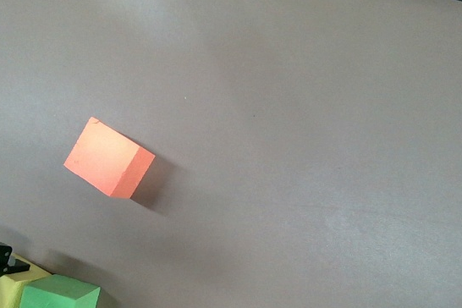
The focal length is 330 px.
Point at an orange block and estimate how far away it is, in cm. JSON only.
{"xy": [107, 159], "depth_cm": 32.5}
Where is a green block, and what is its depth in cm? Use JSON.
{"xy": [55, 298], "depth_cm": 33.1}
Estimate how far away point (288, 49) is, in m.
0.360
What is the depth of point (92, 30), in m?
0.397
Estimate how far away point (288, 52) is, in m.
0.360
